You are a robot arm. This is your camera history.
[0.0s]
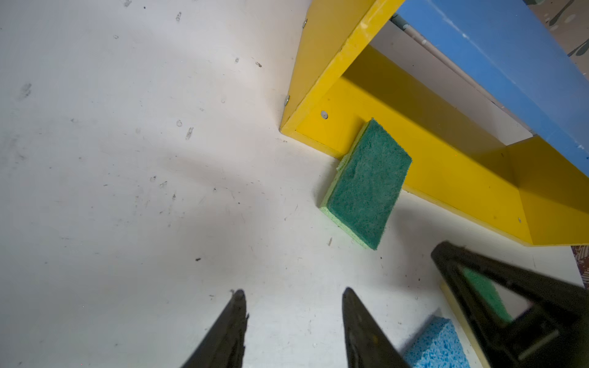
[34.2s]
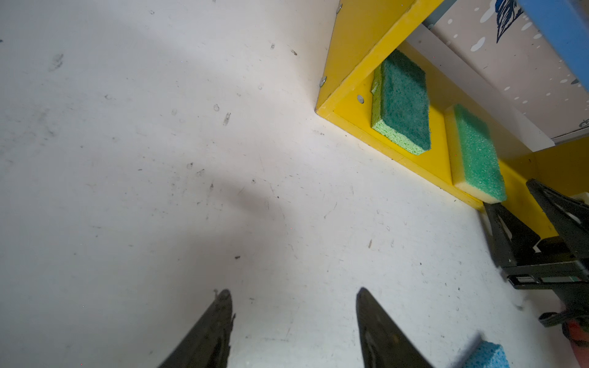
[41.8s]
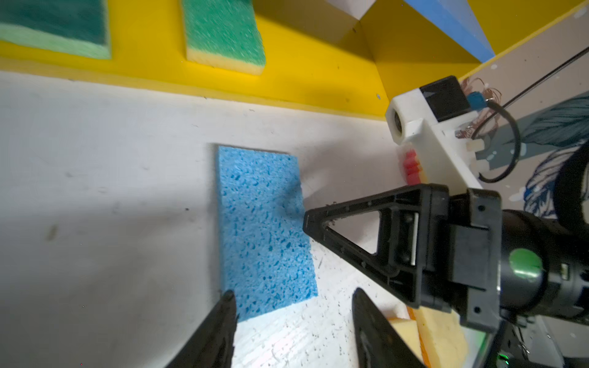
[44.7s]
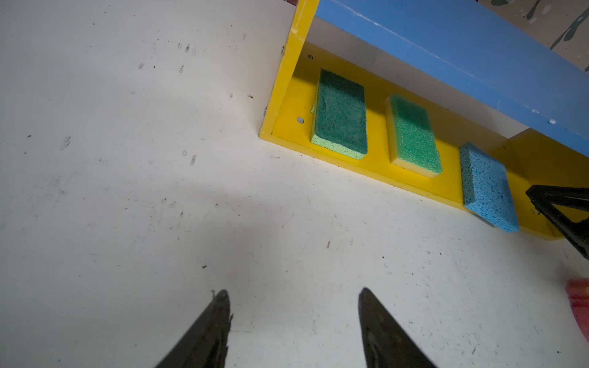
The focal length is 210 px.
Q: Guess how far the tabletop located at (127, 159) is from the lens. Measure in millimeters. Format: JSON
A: {"value_mm": 185}
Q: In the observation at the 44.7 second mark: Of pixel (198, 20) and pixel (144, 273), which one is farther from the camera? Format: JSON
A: {"value": "pixel (198, 20)"}
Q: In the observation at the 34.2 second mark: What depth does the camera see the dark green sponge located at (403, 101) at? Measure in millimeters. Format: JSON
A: {"value_mm": 222}
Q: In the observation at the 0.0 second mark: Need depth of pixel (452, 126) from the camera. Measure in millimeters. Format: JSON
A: {"value_mm": 356}
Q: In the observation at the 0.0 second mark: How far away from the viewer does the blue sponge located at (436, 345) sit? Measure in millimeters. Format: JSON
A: {"value_mm": 205}
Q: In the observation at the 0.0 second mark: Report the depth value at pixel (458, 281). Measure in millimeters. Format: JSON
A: {"value_mm": 163}
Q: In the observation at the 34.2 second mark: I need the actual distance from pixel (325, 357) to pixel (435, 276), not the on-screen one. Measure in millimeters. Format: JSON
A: {"value_mm": 146}
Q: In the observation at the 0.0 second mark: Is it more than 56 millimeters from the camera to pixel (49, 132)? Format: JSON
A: {"value": true}
